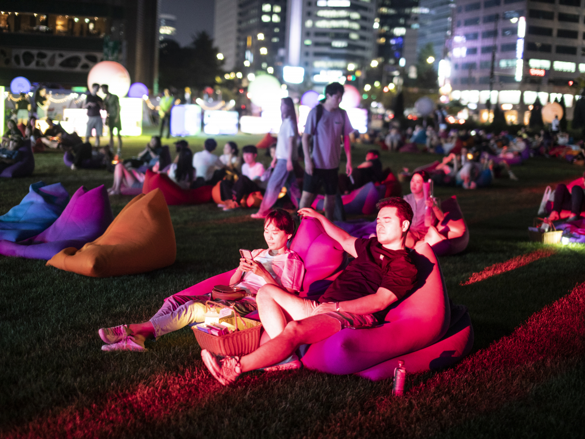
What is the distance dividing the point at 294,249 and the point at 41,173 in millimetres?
10056

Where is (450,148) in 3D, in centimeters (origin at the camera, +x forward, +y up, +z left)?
(2148, 265, -595)

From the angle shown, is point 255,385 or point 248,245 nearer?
point 255,385

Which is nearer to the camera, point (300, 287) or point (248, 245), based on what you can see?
point (300, 287)

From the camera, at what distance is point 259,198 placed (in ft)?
32.8

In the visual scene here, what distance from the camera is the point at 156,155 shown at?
12.9 meters

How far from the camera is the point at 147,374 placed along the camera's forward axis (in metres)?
3.44

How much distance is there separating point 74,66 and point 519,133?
2574 centimetres

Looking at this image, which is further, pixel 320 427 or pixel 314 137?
pixel 314 137

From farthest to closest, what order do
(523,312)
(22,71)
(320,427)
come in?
(22,71)
(523,312)
(320,427)

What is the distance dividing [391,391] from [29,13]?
121 feet

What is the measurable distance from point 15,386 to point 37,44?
35627 mm

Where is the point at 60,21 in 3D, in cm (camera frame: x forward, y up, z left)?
(3489, 1203, 1410)

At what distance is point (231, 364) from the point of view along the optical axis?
3259mm

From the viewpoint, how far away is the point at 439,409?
3236 mm

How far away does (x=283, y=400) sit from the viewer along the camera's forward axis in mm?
3221

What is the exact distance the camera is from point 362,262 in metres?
3.78

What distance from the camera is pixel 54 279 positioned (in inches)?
206

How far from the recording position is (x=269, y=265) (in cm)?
404

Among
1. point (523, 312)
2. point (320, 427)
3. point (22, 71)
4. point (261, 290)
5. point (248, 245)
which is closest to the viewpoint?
point (320, 427)

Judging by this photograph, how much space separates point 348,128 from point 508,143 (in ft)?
56.6

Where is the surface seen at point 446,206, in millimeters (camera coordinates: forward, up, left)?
(7365, 166, -1981)

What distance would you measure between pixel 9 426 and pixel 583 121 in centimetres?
3551
